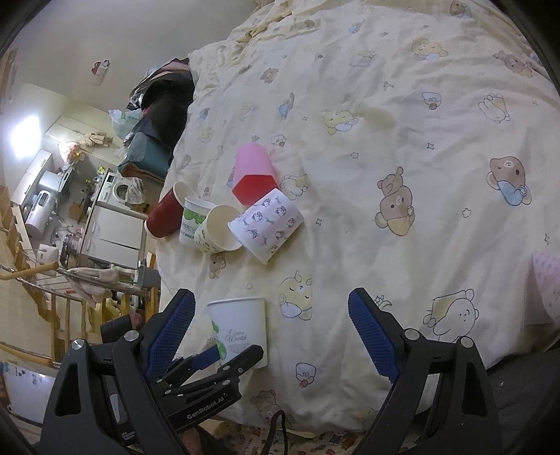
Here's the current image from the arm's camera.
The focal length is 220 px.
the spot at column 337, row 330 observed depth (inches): 7.4
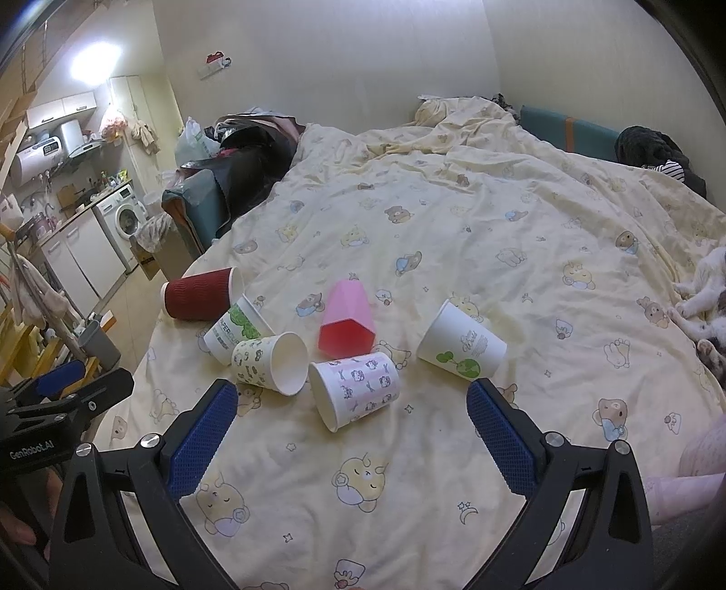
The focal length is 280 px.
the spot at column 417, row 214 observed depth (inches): 21.7
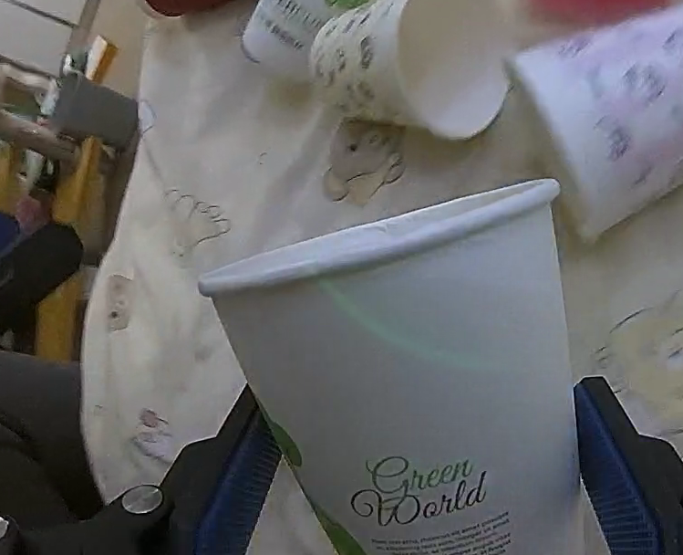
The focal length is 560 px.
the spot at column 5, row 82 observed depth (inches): 49.3
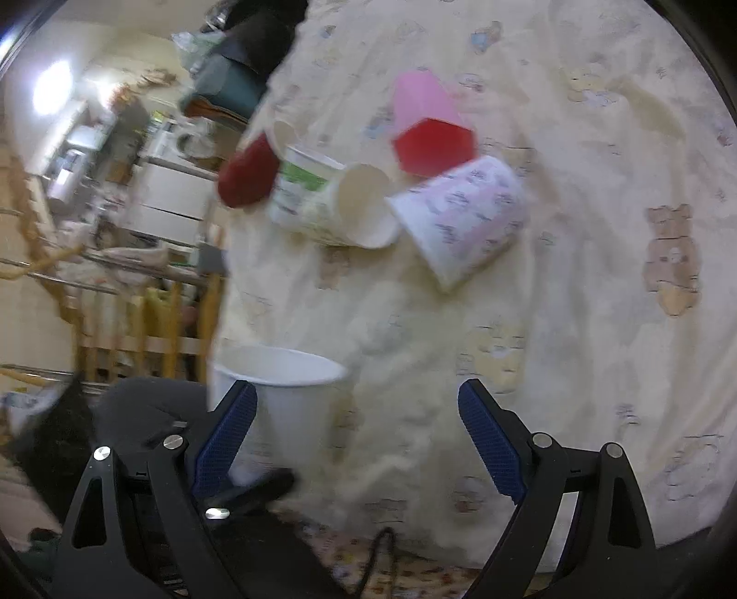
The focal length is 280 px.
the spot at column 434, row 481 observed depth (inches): 6.5
